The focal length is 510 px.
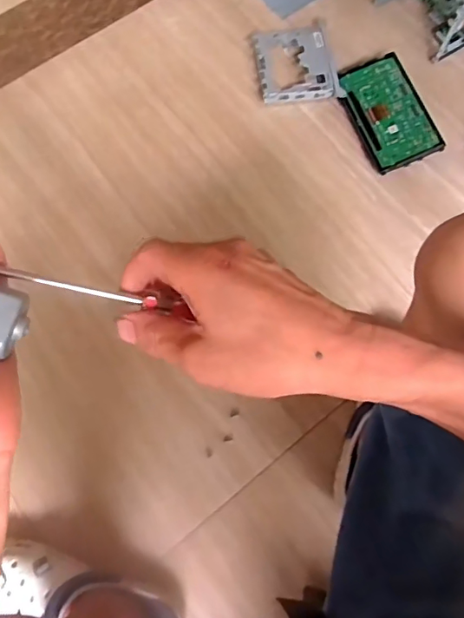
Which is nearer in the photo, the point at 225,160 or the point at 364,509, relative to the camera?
the point at 364,509

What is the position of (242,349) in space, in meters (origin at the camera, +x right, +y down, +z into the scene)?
(0.005, 0.020, 0.255)

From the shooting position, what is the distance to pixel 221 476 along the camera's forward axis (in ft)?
2.422

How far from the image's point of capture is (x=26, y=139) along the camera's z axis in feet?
2.829

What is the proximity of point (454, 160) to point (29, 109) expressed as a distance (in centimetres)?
74.7

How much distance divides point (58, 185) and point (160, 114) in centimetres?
22.1

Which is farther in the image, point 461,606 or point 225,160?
point 225,160

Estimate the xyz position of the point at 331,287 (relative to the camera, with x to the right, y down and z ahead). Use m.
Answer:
(0.163, -0.036, 0.840)

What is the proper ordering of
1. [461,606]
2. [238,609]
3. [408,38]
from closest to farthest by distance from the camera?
[461,606] → [238,609] → [408,38]

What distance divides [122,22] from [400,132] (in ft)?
1.833

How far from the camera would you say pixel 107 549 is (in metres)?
0.703

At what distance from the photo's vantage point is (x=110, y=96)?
34.56 inches

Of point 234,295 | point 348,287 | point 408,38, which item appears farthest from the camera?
point 408,38

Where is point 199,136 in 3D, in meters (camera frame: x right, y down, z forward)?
(-0.059, -0.305, 0.876)

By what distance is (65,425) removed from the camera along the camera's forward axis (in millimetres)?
758

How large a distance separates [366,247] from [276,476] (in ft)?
1.273

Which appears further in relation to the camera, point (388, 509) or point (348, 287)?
point (348, 287)

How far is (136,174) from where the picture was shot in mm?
835

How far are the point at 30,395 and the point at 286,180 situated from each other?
538mm

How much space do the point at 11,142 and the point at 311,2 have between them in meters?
0.621

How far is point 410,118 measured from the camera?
85.6 centimetres

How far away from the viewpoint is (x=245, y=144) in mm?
877

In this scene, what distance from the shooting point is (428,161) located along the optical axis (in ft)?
2.851
